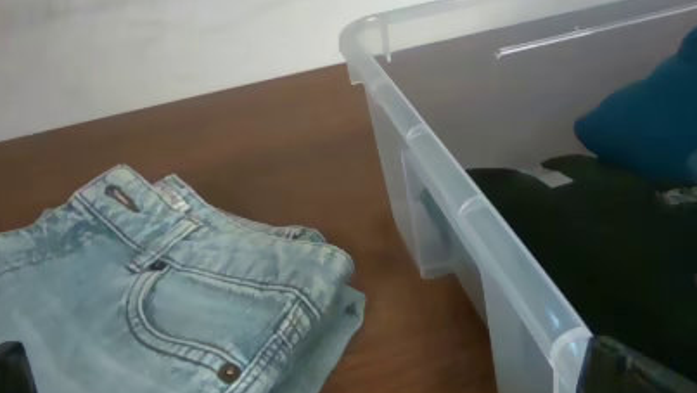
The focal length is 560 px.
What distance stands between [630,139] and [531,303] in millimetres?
227

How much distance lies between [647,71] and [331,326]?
27.9cm

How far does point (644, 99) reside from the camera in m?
0.341

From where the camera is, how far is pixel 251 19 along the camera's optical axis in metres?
0.586

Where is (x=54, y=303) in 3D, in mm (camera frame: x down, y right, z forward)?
(59, -162, 300)

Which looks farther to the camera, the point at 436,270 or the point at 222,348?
the point at 436,270

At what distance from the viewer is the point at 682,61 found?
33.9 centimetres

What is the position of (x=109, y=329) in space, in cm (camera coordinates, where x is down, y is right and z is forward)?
(6.9, -12.5, 28.8)

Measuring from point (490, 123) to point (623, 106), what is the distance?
8.0cm

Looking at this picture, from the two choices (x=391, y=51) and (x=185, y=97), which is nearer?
(x=391, y=51)

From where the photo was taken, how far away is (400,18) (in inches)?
13.10

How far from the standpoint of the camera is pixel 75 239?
0.341m

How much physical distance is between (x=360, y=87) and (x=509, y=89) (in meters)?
0.222

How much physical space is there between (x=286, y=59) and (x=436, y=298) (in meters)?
0.375

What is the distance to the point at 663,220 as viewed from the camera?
0.263m

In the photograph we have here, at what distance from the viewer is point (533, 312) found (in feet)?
0.495

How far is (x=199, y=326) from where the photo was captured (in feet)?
0.915

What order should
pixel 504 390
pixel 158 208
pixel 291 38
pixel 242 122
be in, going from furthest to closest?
pixel 291 38, pixel 242 122, pixel 158 208, pixel 504 390

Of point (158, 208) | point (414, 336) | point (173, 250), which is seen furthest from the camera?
point (158, 208)

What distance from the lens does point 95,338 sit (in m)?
0.284

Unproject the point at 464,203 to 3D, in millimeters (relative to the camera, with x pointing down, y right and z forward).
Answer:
(2, 41, 205)

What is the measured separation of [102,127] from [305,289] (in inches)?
16.10

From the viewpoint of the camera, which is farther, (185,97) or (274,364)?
(185,97)
